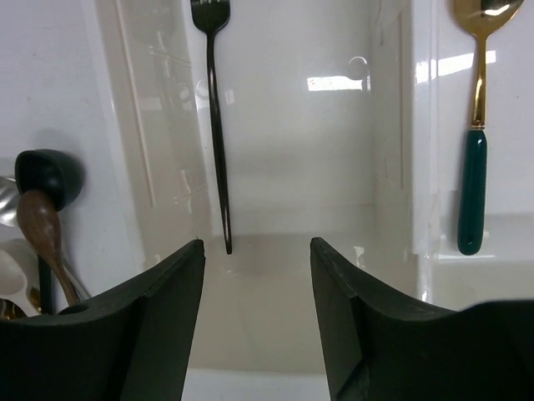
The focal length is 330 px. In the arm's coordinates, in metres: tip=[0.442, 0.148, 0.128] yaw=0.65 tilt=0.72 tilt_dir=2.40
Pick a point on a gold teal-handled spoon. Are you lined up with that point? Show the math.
Gold teal-handled spoon: pixel (481, 17)
Spot straight below the gripper: (282, 208)
Error right in the picture ≈ 0.114 m
Error up in the picture ≈ 0.113 m
Picture right, in the arm's axes = (cos(yaw), sin(yaw)) = (cos(0.65), sin(0.65)) = (0.796, 0.605)
Picture up, in the arm's axes = (-sin(yaw), cos(yaw)) = (-0.605, 0.796)
Move = error right × picture right + error up × picture up = 0.114 × (0.796, 0.605) + 0.113 × (-0.605, 0.796) = (0.022, 0.159) m
Target = tip + move = (0.442, 0.148) + (0.022, 0.159) = (0.464, 0.307) m
Length of the move = √(0.022² + 0.159²) = 0.161 m
Lined up (within 0.02 m)? 0.161 ≥ 0.02, so no
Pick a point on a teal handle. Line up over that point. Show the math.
Teal handle: pixel (476, 163)
Spot straight below the gripper: (282, 208)
Error right in the picture ≈ 0.124 m
Error up in the picture ≈ 0.033 m
Picture right, in the arm's axes = (cos(yaw), sin(yaw)) = (cos(0.65), sin(0.65)) = (0.796, 0.605)
Picture up, in the arm's axes = (-sin(yaw), cos(yaw)) = (-0.605, 0.796)
Move = error right × picture right + error up × picture up = 0.124 × (0.796, 0.605) + 0.033 × (-0.605, 0.796) = (0.079, 0.101) m
Target = tip + move = (0.442, 0.148) + (0.079, 0.101) = (0.521, 0.249) m
Length of the move = √(0.079² + 0.101²) = 0.128 m
Lined up already (within 0.02 m)? 0.128 ≥ 0.02, so no
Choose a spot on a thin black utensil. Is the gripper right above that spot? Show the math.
Thin black utensil: pixel (210, 12)
Spot straight below the gripper: (282, 208)
Error right in the picture ≈ -0.045 m
Error up in the picture ≈ 0.131 m
Picture right, in the arm's axes = (cos(yaw), sin(yaw)) = (cos(0.65), sin(0.65)) = (0.796, 0.605)
Picture up, in the arm's axes = (-sin(yaw), cos(yaw)) = (-0.605, 0.796)
Move = error right × picture right + error up × picture up = -0.045 × (0.796, 0.605) + 0.131 × (-0.605, 0.796) = (-0.115, 0.077) m
Target = tip + move = (0.442, 0.148) + (-0.115, 0.077) = (0.327, 0.225) m
Length of the move = √((-0.115)² + 0.077²) = 0.138 m
Lined up (within 0.02 m)? 0.138 ≥ 0.02, so no
